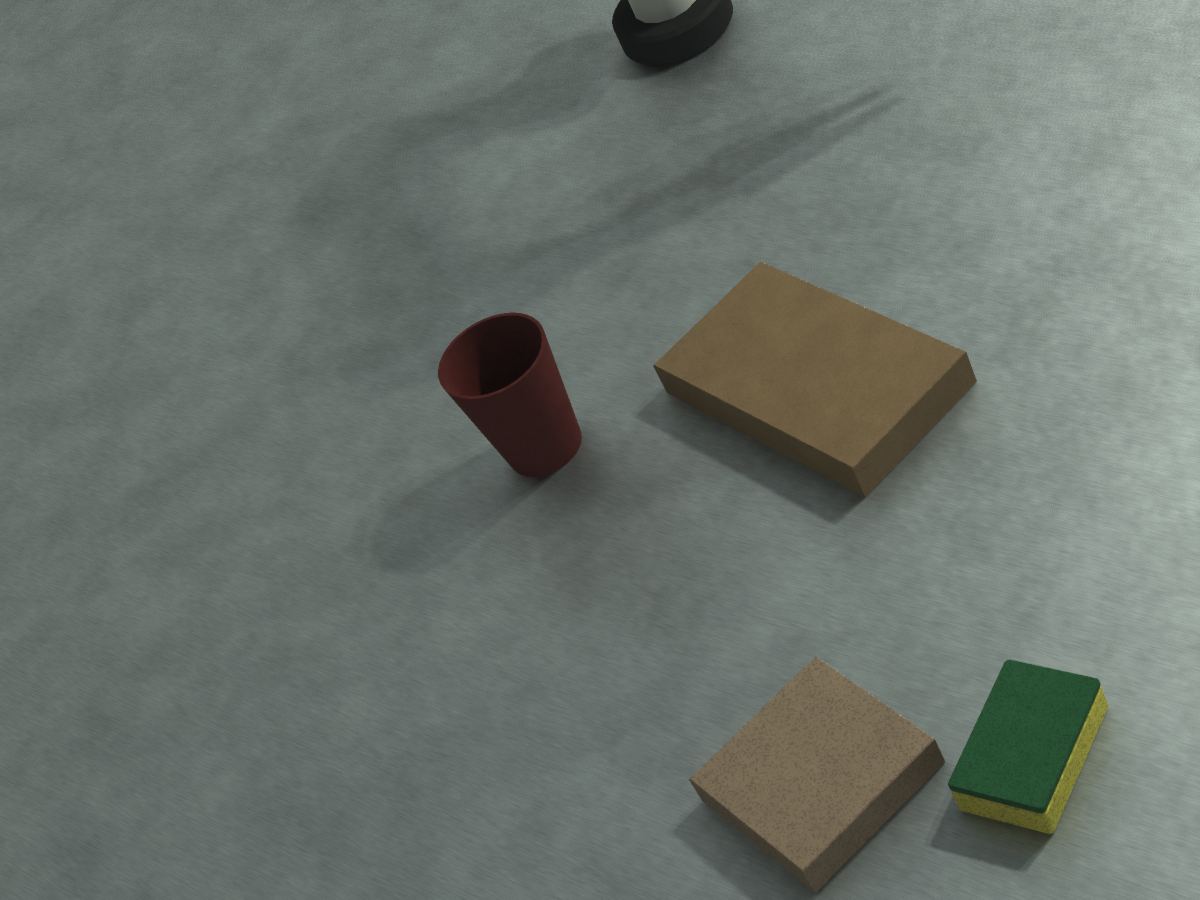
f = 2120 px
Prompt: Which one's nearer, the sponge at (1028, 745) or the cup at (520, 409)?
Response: the sponge

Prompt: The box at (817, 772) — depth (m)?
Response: 1.37 metres

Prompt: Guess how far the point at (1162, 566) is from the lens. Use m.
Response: 1.42 metres

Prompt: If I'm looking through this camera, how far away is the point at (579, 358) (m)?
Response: 1.78 metres

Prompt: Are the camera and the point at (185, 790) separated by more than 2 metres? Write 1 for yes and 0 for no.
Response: 0

